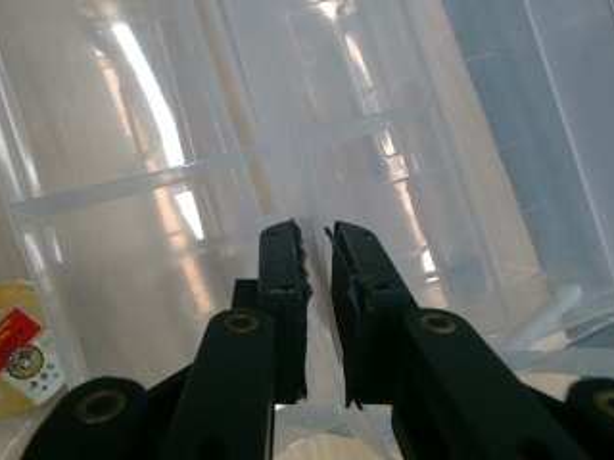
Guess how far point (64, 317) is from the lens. approx. 256 millimeters
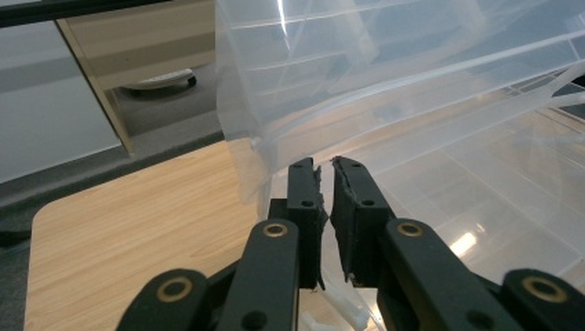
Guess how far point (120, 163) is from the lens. approx. 1355 millimeters
